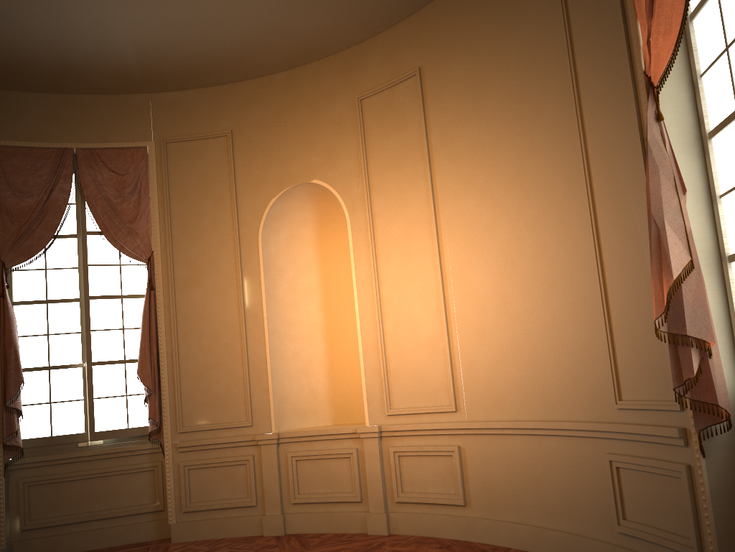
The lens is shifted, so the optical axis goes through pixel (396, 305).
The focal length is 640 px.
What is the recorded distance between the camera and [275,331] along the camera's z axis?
5990 mm

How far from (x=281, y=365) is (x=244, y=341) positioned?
40cm

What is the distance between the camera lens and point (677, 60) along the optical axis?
325 cm

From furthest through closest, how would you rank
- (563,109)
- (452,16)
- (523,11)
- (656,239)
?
(452,16) → (523,11) → (563,109) → (656,239)

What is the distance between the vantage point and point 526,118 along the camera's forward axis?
435cm

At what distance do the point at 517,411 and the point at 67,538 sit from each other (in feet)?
13.9

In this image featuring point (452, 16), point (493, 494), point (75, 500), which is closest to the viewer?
point (493, 494)

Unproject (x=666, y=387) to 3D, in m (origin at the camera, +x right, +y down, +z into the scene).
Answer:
(1.38, 0.42, 3.26)

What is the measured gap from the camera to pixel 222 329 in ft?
19.5

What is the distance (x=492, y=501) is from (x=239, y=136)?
4.04 metres

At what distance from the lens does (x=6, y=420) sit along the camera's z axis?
17.9ft

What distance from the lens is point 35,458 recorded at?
18.8 ft

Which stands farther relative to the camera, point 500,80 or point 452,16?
point 452,16

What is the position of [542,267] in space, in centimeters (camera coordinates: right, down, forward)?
(98, -26, 425)

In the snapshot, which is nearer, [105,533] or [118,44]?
[118,44]

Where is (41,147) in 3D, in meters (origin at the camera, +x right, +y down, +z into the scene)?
(-3.33, -1.47, 5.96)

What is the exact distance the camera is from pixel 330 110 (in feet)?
19.1

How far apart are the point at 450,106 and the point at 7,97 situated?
4138mm

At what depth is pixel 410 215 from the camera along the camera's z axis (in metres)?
5.30

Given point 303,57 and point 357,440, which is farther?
point 303,57

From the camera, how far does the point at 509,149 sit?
14.8ft

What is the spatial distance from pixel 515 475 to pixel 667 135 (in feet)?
8.23

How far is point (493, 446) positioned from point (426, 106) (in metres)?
2.75
